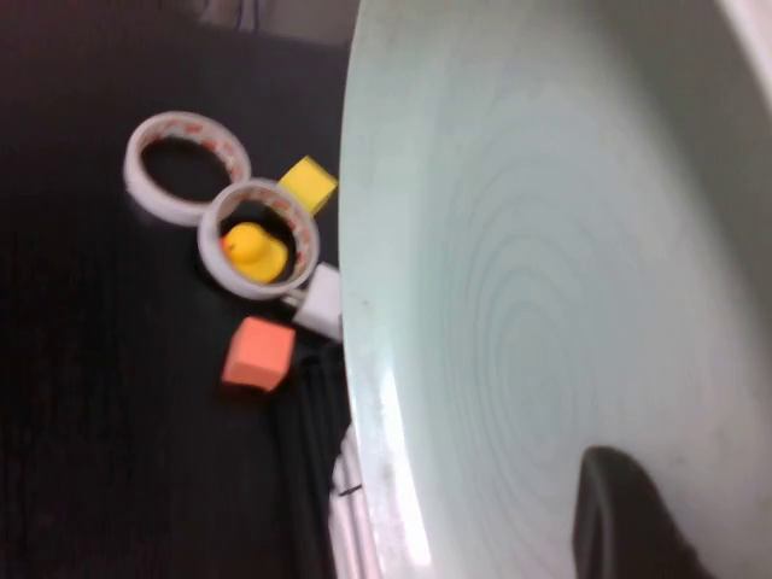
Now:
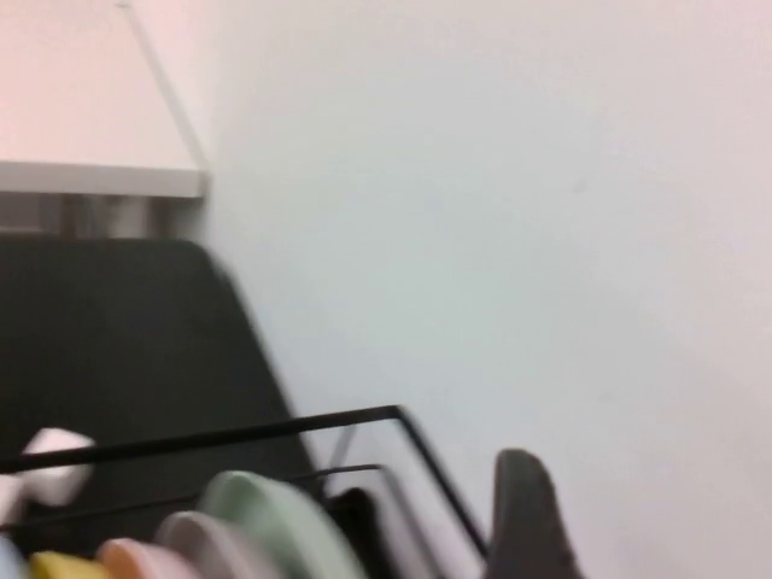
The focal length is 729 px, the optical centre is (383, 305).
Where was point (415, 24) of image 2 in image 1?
out of view
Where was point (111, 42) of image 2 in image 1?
out of view
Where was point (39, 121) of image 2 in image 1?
out of view
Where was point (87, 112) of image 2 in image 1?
out of view
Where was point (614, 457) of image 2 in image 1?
out of view
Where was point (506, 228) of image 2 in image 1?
out of view
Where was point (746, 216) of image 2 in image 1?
out of view
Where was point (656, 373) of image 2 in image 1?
out of view
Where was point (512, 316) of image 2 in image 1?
out of view
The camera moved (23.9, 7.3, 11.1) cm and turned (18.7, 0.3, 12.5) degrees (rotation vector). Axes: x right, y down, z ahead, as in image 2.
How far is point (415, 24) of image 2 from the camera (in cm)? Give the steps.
Match in image 1: out of view, so can't triangulate
Depth ≈ 42.6 cm
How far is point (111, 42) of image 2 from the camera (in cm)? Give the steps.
Match in image 1: out of view, so can't triangulate
Depth ≈ 95.3 cm
